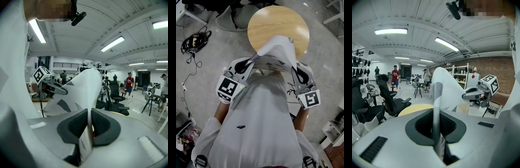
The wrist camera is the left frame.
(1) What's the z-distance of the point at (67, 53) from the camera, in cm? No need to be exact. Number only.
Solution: 273
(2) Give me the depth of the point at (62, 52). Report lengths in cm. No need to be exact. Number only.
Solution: 262
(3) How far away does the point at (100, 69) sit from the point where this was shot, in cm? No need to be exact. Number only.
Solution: 296
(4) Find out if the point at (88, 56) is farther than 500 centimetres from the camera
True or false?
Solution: false
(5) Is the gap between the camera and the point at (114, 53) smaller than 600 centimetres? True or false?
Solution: true
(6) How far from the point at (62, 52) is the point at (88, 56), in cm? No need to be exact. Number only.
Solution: 154
